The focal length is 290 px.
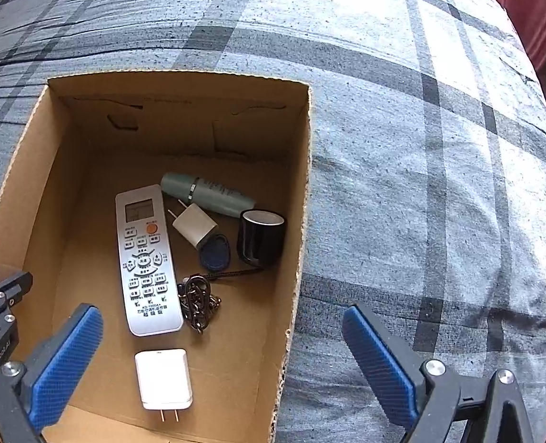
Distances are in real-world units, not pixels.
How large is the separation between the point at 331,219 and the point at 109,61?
364 mm

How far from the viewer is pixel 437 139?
318 mm

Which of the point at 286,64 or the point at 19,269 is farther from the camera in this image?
the point at 286,64

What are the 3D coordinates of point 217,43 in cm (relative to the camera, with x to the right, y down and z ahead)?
(-6.5, -23.6, 33.1)

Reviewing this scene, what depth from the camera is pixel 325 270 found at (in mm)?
266

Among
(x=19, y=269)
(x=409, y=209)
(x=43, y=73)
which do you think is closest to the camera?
(x=19, y=269)

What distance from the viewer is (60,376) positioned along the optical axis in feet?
0.216

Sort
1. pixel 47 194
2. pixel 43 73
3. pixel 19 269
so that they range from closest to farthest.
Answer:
pixel 19 269 → pixel 47 194 → pixel 43 73

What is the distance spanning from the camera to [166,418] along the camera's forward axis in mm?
214

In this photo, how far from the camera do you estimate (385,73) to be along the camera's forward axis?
337 mm

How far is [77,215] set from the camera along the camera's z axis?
25.5 centimetres

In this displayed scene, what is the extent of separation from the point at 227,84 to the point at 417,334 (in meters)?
0.284

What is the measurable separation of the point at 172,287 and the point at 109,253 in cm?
8.1

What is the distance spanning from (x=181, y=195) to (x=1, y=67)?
511 millimetres

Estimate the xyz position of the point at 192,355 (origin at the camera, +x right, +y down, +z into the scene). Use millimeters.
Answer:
(-68, 120, 234)

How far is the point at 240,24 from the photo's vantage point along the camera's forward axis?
0.345m

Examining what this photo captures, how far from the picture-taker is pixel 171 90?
19.8cm

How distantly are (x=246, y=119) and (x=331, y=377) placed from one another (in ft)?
0.784

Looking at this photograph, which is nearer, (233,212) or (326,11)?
(233,212)

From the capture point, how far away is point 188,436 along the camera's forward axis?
21.1 cm

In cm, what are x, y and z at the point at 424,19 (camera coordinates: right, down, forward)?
(29.5, -35.9, 38.8)

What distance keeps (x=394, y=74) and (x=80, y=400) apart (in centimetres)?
53.6

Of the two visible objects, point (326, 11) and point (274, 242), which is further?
point (326, 11)
